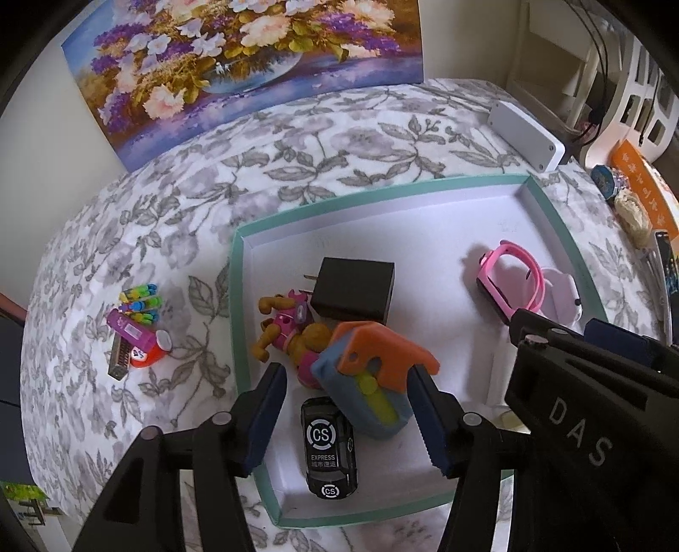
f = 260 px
Find the black adapter. Give the pixel, then the depth in cm. Answer: (354, 290), 17 centimeters
Is a teal-rimmed tray visible? Answer yes or no. Answer: yes
Compare the depth of the black toy car and the spot at pixel (418, 157). Which is farther? Answer: spot at pixel (418, 157)
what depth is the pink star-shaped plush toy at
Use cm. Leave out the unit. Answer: not found
Range to the spot at pixel (221, 371) (cm)? Leave out the unit. Answer: 19
Point to the orange-and-blue toy, then give the depth in cm. Answer: (374, 370), 13 centimeters
Say the depth of the spot at pixel (429, 194). Use cm. Leave out the unit. Answer: 21
